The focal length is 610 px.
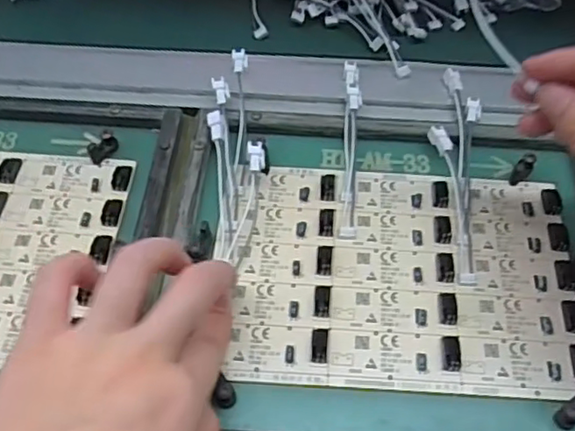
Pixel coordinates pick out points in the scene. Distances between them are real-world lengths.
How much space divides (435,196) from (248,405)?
155 mm

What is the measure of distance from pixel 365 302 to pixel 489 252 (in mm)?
76

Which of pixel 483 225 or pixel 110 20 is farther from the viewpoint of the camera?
pixel 110 20

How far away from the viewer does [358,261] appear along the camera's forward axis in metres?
0.33

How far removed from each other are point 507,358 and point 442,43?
0.22m

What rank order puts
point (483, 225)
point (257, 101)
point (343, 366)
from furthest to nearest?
point (257, 101) → point (483, 225) → point (343, 366)

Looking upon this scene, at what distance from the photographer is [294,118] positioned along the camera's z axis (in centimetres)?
37.5

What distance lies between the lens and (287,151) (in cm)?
36.7

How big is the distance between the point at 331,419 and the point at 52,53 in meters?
0.29

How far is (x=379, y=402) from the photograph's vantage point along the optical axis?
0.29m

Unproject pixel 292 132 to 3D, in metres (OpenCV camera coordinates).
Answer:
(0.003, -0.050, 0.371)

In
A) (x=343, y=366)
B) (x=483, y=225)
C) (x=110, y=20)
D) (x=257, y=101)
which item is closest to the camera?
(x=343, y=366)

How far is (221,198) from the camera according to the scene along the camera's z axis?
34.4 cm

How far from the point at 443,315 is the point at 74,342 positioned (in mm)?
177

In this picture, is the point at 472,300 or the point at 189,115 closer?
the point at 472,300

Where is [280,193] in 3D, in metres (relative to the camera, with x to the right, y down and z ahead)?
(-0.004, -0.013, 0.354)

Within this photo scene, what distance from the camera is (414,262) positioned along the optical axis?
1.071 feet

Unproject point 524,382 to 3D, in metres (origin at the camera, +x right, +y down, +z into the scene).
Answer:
(0.116, 0.082, 0.291)

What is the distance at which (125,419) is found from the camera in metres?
0.22

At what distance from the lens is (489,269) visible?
324 millimetres

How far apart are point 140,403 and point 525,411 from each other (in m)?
0.18

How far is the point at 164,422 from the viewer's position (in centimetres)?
22.3

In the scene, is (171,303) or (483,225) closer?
(171,303)
